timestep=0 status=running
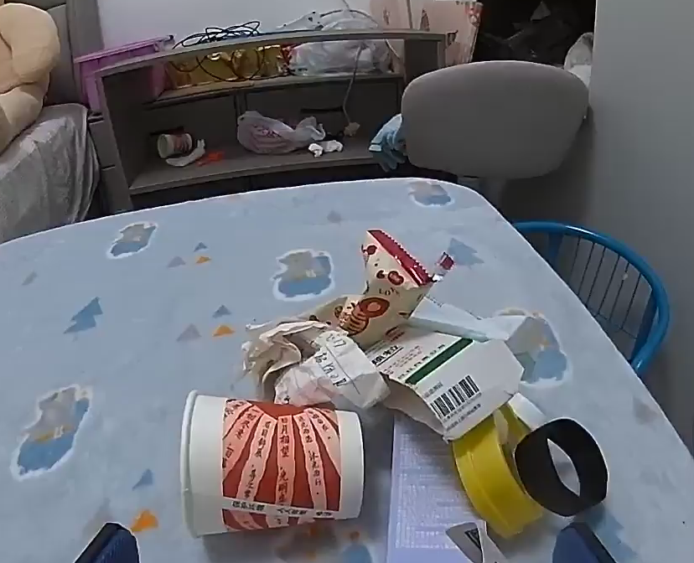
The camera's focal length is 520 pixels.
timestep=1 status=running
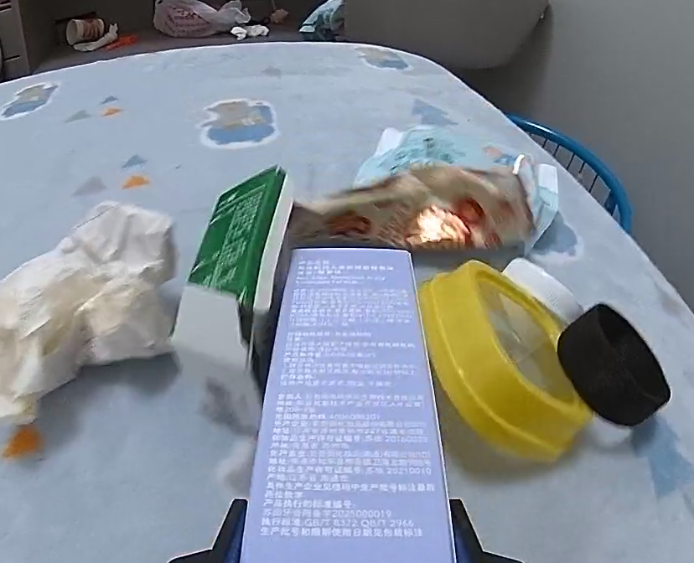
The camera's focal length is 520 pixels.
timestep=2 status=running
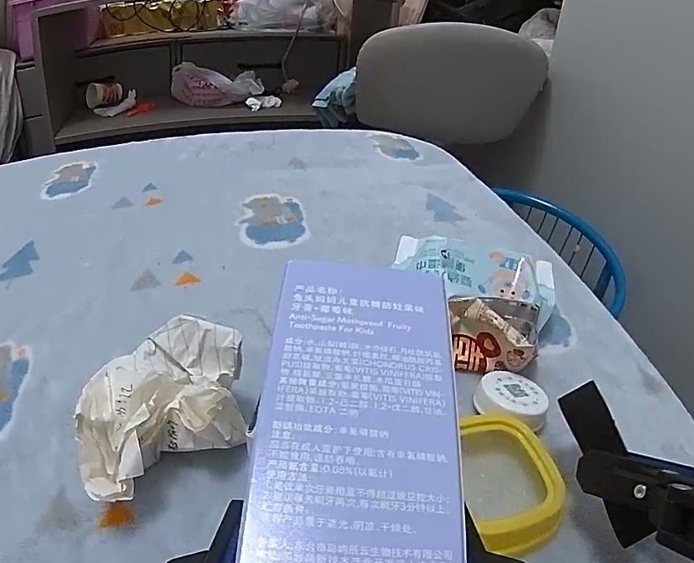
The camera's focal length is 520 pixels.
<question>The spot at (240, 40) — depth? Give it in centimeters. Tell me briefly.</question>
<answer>About 132.4cm.</answer>
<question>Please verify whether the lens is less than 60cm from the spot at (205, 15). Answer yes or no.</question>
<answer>No.</answer>
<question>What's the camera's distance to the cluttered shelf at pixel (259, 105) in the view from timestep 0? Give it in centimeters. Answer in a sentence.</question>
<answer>That's 143.7cm.</answer>
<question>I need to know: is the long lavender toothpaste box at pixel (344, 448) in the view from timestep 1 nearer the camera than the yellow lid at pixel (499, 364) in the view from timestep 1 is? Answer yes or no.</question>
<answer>Yes.</answer>
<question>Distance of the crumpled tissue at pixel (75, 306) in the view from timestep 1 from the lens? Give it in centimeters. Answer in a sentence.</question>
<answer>The crumpled tissue at pixel (75, 306) in the view from timestep 1 sits about 15.7cm away.</answer>
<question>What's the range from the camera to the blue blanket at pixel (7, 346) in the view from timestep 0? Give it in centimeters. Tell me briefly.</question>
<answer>Depth: 39.0cm.</answer>
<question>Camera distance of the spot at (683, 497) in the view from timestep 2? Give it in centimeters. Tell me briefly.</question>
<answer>Maybe 11.6cm.</answer>
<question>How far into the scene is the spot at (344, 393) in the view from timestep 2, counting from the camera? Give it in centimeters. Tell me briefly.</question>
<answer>Somewhere near 10.8cm.</answer>
